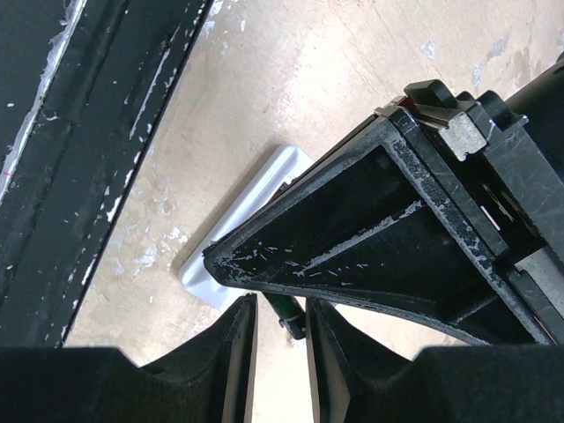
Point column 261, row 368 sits 337 mm from the camera.
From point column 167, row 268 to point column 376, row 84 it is 224 mm.
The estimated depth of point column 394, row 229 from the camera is 116 mm.
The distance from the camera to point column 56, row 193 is 233 mm.
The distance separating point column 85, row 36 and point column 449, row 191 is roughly 219 mm.
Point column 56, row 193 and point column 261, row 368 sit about 218 mm from each other.
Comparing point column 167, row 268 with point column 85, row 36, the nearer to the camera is point column 85, row 36.
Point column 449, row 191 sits 100 mm from the camera.
